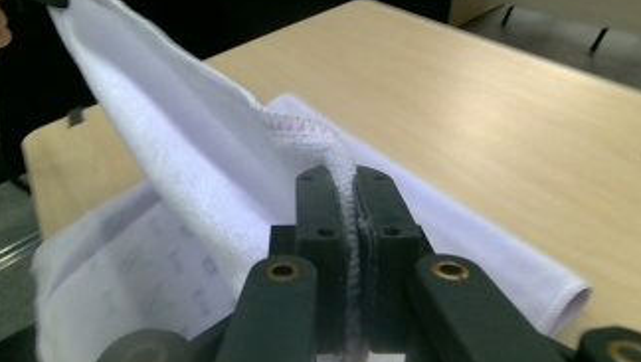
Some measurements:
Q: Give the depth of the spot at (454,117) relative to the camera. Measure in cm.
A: 48.2 cm.
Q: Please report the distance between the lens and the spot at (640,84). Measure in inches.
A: 60.3 in.
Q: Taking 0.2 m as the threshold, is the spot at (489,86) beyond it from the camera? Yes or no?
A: Yes.
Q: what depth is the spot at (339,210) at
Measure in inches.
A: 3.5 in.
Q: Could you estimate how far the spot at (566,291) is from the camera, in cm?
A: 29.2 cm.
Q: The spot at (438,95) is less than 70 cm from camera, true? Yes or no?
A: Yes.
